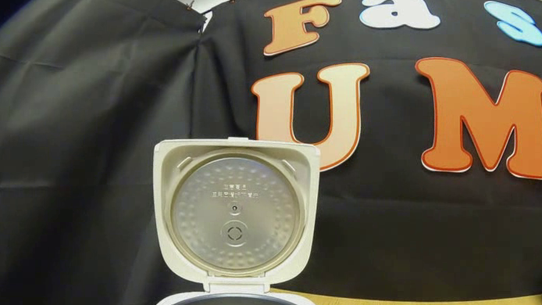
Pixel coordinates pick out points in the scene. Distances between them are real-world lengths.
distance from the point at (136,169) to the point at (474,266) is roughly 1.022 m
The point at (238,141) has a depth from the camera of 0.364 m.
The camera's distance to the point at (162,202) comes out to 0.350 m.
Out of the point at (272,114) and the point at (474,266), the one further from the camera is the point at (272,114).
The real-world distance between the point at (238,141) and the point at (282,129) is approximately 0.369 m.
